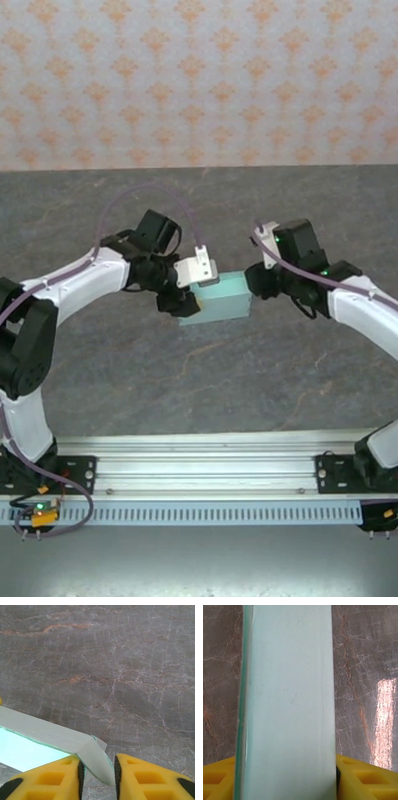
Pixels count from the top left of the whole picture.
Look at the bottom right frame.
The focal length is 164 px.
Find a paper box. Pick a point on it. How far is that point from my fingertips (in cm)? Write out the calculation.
Where the fingertips would meet: at (289, 761), depth ≈ 9.4 cm
Paper box: at (289, 691), depth ≈ 7.4 cm
Ahead = object depth − fingertip depth = 7.4 − 9.4 = -2.0 cm
Right of the fingertips ≈ 0.0 cm
Down from the fingertips ≈ -3.9 cm
Straight-line distance = √(ahead² + right² + down²) = √((-2.0)² + 0.0² + (-3.9)²) = 4.4 cm
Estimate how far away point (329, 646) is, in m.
0.081
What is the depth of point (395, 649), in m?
0.181
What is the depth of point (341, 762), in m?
0.077
